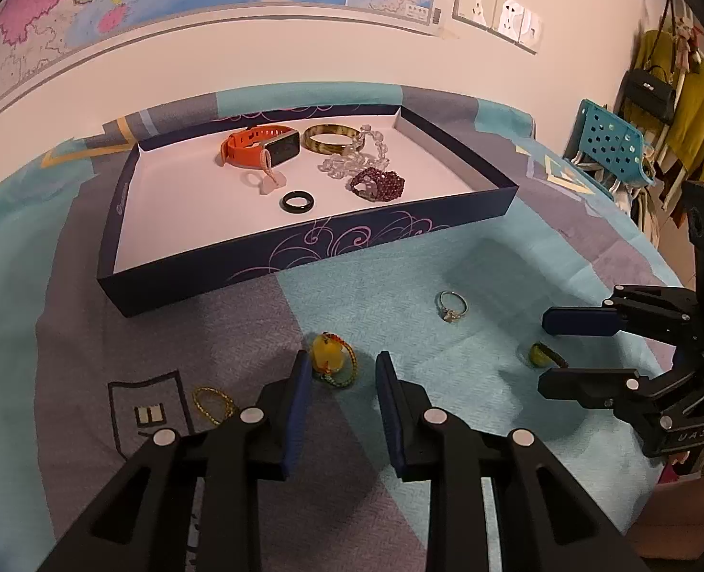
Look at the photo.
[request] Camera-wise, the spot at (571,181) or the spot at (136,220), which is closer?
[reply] the spot at (136,220)
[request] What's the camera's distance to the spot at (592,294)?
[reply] 18.6 centimetres
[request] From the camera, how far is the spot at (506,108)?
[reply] 45.0 centimetres
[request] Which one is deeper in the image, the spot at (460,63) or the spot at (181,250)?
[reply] the spot at (460,63)
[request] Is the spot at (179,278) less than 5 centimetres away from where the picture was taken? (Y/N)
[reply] N
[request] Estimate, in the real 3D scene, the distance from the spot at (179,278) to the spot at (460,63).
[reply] 50.8 centimetres
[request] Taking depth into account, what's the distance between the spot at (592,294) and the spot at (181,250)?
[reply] 31.0 centimetres
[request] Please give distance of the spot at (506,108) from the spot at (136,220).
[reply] 62.7 centimetres
